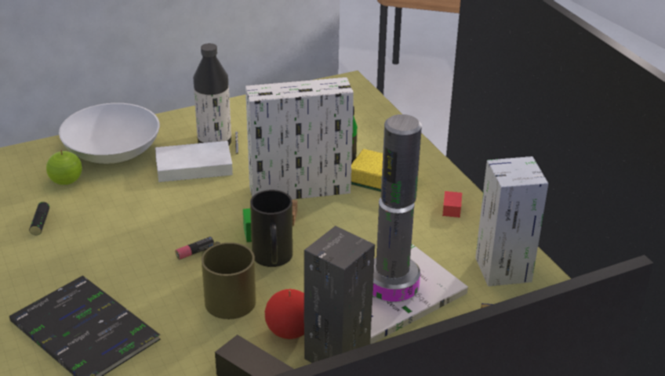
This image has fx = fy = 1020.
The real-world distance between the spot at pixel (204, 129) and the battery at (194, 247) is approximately 0.33 m.
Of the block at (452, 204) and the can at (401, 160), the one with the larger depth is the block.
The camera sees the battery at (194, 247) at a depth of 1.69 m.
